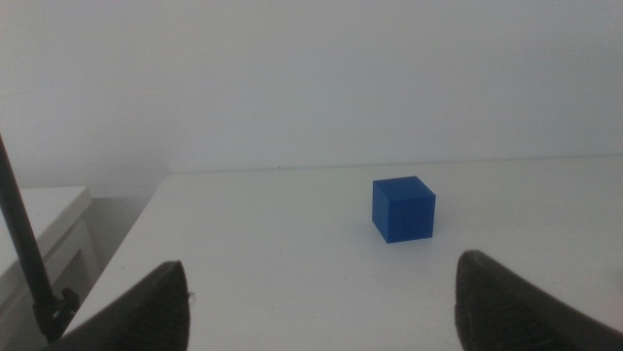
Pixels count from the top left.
1. How far is the blue cube from the end of the gripper fingers?
approximately 13 inches
